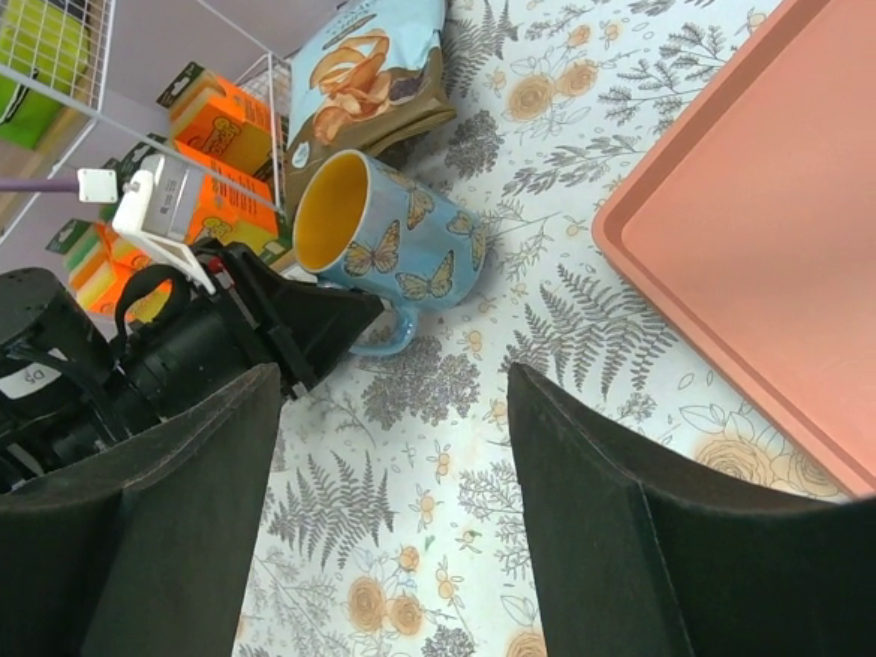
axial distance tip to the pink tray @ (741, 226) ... 6.7 in
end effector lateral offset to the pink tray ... right: 7.8 in
